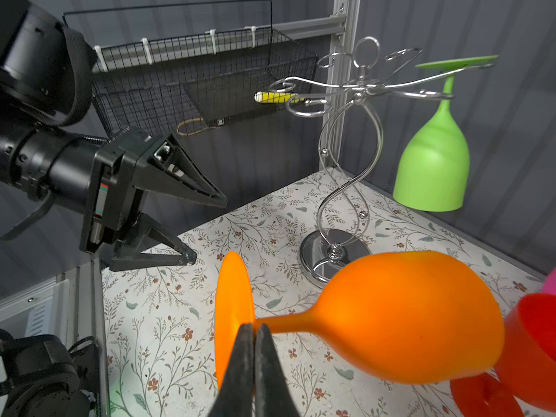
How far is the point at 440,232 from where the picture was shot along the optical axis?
0.568 metres

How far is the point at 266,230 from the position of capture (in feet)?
1.909

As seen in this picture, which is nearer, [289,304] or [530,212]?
[289,304]

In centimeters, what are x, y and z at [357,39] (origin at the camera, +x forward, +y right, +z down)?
(62.1, 20.1, -41.2)

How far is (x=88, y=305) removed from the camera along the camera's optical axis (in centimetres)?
43.4

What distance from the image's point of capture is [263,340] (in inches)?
3.21

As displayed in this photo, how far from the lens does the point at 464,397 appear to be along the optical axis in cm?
34.1

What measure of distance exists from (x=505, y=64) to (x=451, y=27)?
112 millimetres

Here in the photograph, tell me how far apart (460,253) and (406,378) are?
523 millimetres

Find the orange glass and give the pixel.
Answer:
(402,315)

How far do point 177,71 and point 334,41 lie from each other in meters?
0.426

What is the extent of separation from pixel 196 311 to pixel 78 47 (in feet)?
1.298

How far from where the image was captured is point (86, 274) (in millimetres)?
489

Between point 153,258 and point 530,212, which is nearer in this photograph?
point 153,258

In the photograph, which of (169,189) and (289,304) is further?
(289,304)

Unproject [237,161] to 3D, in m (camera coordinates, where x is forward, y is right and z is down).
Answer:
(0.629, -0.114, -0.121)

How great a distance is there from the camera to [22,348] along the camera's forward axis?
23.7 centimetres

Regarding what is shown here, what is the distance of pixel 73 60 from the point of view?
6.46 inches
